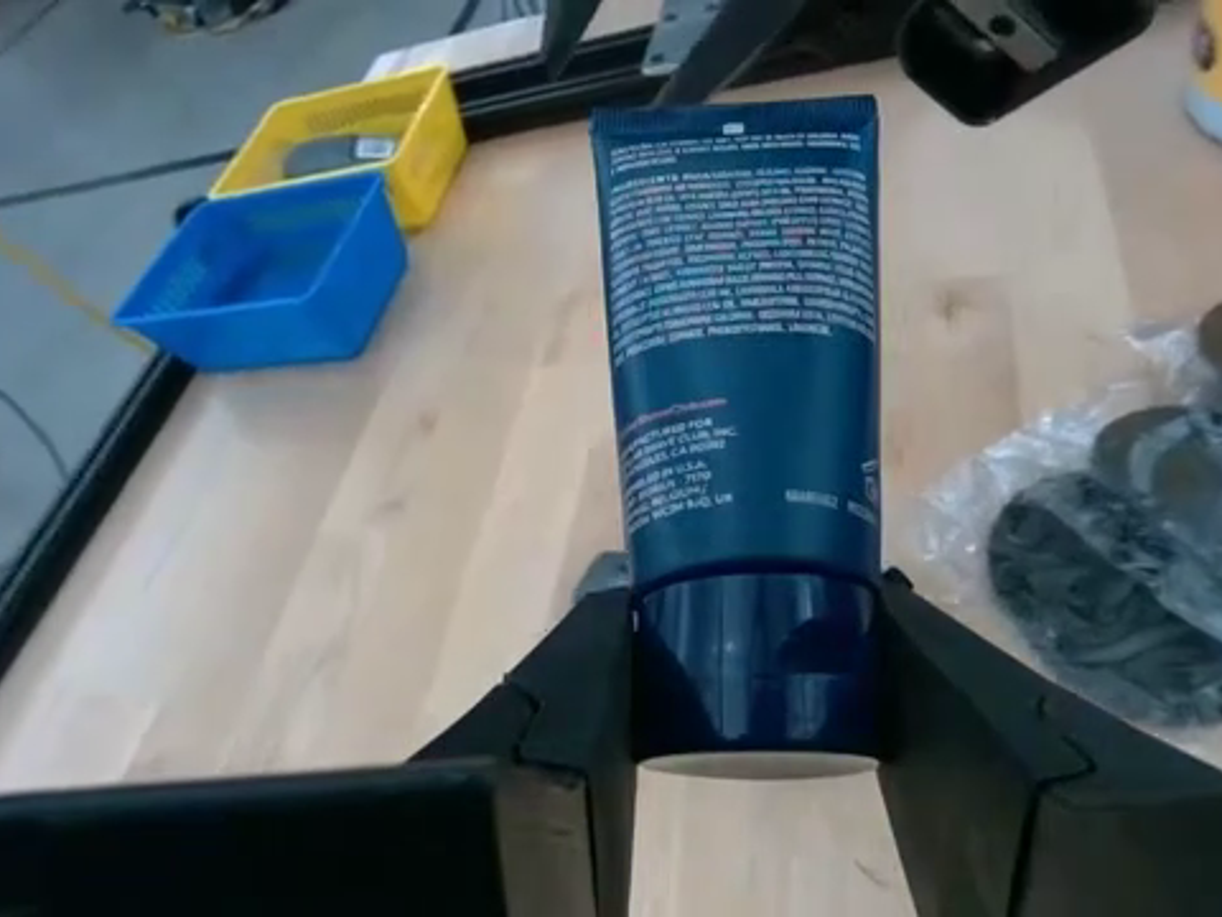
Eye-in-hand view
<question>Which of the two, the dark blue tube at (734, 182) or the blue bin at (271, 281), is physically smaller?</question>
<answer>the dark blue tube</answer>
<question>Horizontally in the photo, is the path from the dark blue tube at (734, 182) to the blue bin at (271, 281) to the right or to the left?</question>
<answer>left</answer>
<question>The dark blue tube at (734, 182) is fixed in place. Closer to the camera or farther from it: which way does the blue bin at (271, 281) have to go to reach it?</question>
<answer>closer</answer>
